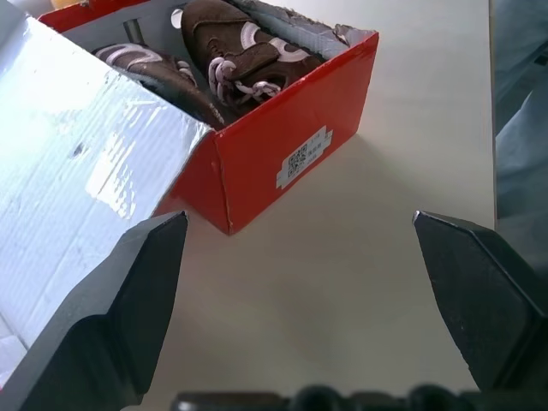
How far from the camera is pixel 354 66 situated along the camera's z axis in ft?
0.607

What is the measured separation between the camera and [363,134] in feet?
0.826

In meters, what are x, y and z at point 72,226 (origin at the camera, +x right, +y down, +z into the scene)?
(-0.083, 0.008, 0.139)

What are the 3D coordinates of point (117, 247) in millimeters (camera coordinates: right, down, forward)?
(-34, 9, 74)

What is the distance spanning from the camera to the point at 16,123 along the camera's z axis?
0.169 m

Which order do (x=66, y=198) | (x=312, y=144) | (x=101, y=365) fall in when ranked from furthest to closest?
(x=312, y=144) > (x=66, y=198) > (x=101, y=365)

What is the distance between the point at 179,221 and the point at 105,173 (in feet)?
0.203

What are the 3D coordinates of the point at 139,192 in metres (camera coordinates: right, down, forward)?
(-0.052, -0.006, 0.131)

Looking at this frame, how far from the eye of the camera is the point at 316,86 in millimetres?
166

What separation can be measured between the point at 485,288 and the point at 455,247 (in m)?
0.014

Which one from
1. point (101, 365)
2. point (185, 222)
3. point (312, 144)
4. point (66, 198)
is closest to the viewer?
point (101, 365)

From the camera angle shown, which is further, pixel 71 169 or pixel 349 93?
pixel 349 93

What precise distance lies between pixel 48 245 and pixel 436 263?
14.7cm

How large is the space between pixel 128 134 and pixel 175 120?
0.076 ft

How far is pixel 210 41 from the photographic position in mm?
219

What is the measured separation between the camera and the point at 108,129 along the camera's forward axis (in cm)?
14.4

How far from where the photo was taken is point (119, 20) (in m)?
0.239

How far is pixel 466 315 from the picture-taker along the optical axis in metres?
0.077

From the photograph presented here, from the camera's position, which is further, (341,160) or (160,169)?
(341,160)

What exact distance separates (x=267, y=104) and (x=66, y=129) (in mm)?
93

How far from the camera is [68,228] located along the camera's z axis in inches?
5.48

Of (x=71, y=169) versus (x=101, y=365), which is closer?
(x=101, y=365)

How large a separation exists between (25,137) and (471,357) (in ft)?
0.655
